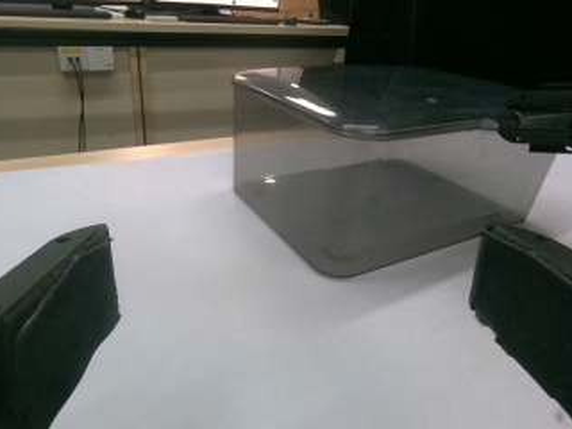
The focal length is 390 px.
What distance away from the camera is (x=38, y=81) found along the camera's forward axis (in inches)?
46.96

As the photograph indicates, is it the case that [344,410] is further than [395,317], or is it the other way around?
[395,317]

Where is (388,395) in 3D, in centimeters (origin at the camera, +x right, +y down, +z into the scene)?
(4.9, 8.7, 18.9)

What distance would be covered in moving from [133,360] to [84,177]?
0.231 metres

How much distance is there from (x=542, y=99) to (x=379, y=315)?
0.561ft

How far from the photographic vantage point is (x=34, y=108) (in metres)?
1.221

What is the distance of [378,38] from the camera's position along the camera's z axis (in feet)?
4.649

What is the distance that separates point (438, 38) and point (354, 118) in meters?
1.431

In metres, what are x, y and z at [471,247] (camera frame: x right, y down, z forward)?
(0.142, 0.026, 0.311)

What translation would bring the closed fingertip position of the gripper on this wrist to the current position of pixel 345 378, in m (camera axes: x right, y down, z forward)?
(0.029, 0.073, 0.080)

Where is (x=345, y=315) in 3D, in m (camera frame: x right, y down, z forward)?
(0.035, 0.060, 0.232)

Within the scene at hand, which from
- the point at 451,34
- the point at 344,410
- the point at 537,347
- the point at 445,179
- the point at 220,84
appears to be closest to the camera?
the point at 537,347

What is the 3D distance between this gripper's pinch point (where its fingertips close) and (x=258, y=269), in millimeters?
153

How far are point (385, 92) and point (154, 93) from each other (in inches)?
52.98

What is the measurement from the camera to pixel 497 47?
51.59 inches

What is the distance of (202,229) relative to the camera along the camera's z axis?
299 millimetres

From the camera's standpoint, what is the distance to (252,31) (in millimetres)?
1191

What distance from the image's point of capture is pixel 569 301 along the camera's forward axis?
0.072 m

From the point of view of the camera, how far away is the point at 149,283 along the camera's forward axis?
0.780 feet

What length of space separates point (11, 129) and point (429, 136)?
1418 mm

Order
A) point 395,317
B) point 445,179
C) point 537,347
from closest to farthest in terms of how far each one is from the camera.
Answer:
point 537,347 → point 395,317 → point 445,179

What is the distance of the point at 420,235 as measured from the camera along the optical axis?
27.9cm

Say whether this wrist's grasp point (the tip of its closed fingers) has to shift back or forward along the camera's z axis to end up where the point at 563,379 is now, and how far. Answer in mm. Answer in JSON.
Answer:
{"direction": "back", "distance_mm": 40}

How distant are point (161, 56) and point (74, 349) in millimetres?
1522

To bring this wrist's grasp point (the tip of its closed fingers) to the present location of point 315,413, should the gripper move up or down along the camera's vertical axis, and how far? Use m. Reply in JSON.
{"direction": "down", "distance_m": 0.082}

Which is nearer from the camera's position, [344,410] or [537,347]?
[537,347]
